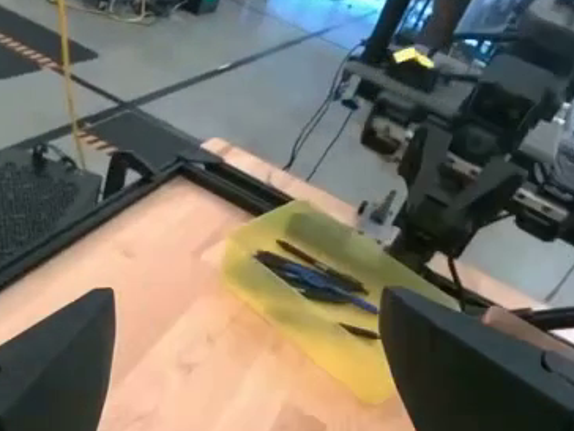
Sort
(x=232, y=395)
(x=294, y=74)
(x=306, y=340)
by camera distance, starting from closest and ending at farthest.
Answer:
(x=232, y=395) → (x=306, y=340) → (x=294, y=74)

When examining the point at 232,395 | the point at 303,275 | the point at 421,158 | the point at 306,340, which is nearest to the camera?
the point at 421,158

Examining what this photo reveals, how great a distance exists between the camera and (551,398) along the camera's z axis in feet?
0.221

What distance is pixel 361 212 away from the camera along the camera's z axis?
2.928 feet

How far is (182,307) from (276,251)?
194mm

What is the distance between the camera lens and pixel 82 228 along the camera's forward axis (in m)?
0.591

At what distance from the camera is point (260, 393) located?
51.6 centimetres

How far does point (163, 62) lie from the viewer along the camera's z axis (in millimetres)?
3622

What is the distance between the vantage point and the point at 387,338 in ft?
0.355

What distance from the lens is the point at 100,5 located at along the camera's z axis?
13.627ft

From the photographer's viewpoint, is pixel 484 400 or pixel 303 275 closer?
pixel 484 400

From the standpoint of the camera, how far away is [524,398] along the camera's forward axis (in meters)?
0.071

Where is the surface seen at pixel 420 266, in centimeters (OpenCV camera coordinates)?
(18.0, 7.0, 74.4)

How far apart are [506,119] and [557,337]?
40.8 cm

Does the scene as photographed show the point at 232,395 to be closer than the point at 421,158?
No

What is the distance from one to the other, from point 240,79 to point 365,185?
1.380m

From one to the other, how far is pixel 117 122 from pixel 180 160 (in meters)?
2.067

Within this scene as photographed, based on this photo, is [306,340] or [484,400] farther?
[306,340]

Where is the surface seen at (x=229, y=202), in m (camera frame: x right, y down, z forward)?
(-0.091, -0.019, 0.785)

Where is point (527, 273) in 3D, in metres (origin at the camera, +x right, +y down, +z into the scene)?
(1.170, 0.291, 2.734)

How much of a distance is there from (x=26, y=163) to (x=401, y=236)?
88.0 cm

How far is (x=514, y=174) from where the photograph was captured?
1.386 feet

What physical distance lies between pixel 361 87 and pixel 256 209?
0.542 m
